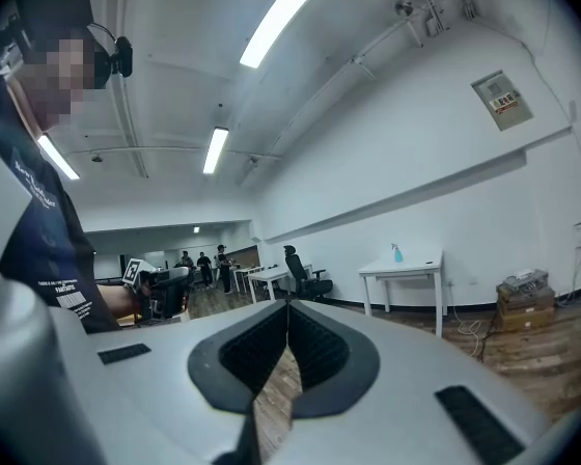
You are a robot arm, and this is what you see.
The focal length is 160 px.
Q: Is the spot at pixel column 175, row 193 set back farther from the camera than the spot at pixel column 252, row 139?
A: Yes
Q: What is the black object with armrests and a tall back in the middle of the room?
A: It is an office chair.
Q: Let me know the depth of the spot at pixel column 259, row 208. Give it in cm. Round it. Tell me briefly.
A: About 428 centimeters.
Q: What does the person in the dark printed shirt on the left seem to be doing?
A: They seem to be holding or operating a handheld device with a square black-and-white marker on it.
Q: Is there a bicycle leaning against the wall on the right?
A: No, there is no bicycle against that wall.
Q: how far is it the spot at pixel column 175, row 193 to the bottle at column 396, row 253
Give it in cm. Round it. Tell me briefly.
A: 452 centimeters
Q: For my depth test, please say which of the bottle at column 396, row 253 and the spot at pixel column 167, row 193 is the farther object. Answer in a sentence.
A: It would be the spot at pixel column 167, row 193.
